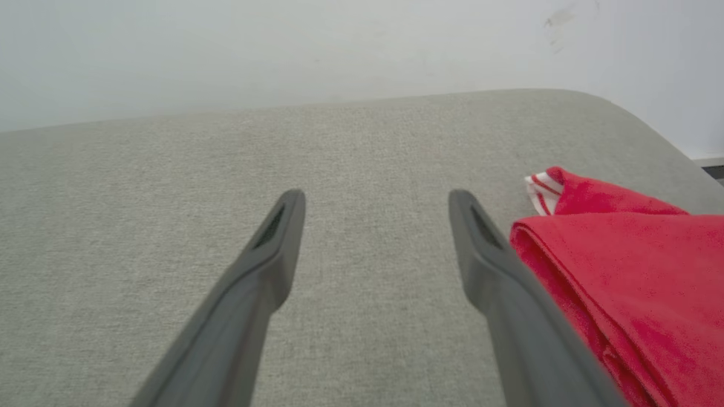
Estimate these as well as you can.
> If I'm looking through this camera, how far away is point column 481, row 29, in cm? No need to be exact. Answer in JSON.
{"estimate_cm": 52}
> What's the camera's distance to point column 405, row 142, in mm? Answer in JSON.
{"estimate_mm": 314}
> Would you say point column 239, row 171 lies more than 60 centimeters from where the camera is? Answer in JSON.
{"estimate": false}
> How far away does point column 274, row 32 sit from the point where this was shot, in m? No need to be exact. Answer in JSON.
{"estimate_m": 0.51}
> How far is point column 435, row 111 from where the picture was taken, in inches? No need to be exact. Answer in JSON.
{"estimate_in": 14}
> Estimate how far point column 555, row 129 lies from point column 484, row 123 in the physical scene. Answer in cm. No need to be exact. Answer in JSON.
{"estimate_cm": 6}
